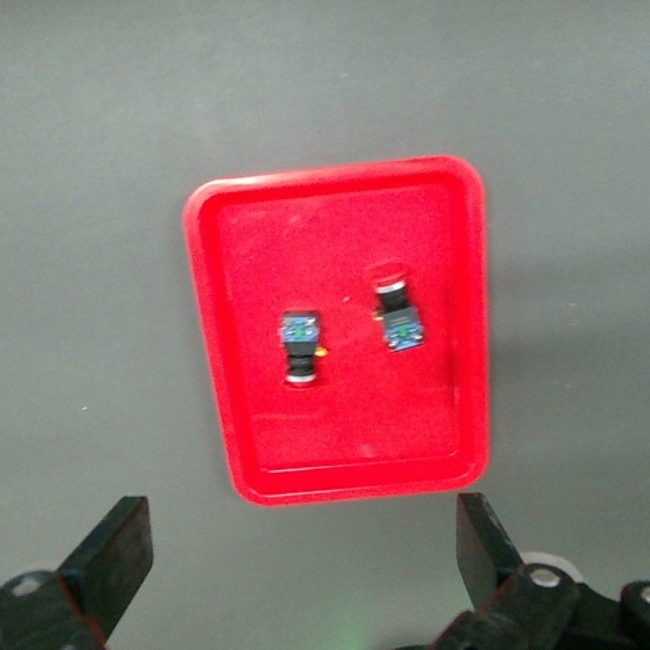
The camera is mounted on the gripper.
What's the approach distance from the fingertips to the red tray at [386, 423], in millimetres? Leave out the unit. 384
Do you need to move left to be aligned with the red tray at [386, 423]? No
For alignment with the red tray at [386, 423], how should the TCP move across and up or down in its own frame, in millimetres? 60 to the right, then 69 down
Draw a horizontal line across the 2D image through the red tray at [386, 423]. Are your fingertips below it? Yes
